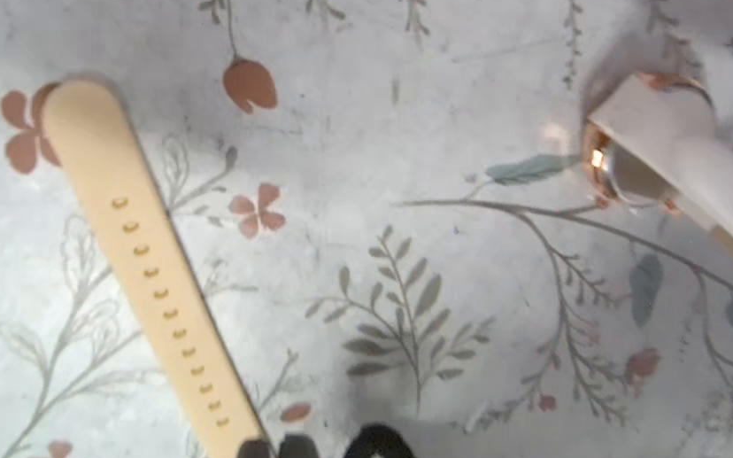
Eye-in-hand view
Which of the spot at (363, 395) and the watch at pixel (153, 277) is at the front, depth-wise?
1) the spot at (363, 395)
2) the watch at pixel (153, 277)
2)
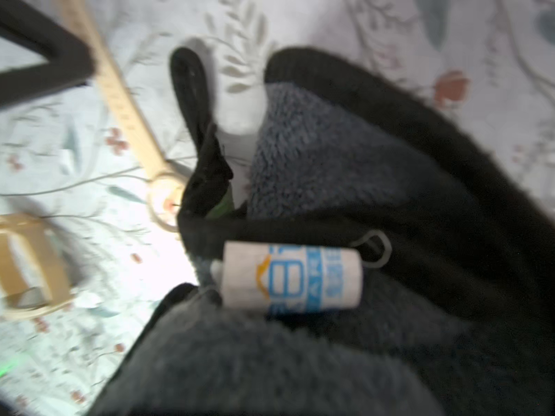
Which of the spot at (152, 92) and the spot at (88, 335) is at the front, depth-wise?
1) the spot at (152, 92)
2) the spot at (88, 335)
1)
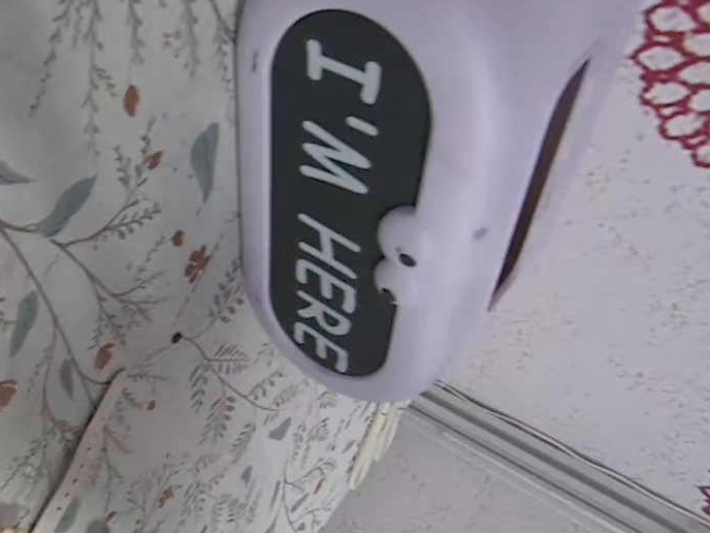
Which of the spot at (677, 45) and the spot at (230, 38) is at the front, depth-wise?
1) the spot at (230, 38)
2) the spot at (677, 45)
1)
